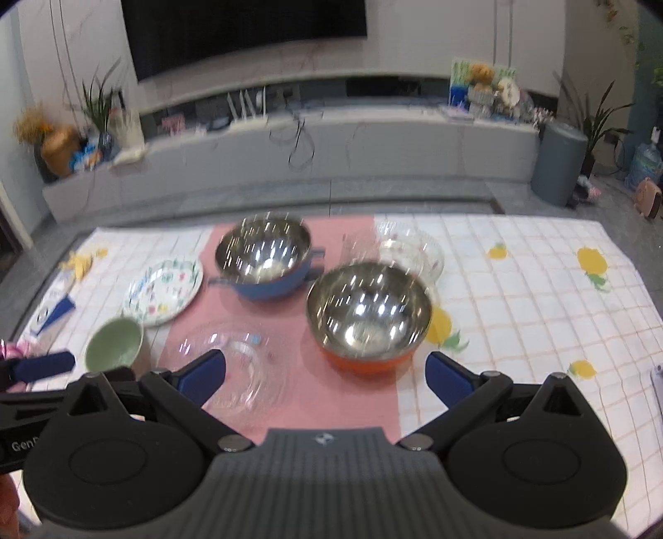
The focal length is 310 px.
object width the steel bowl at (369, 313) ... 120 mm.
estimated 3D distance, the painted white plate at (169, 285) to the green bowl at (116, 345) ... 138 mm.
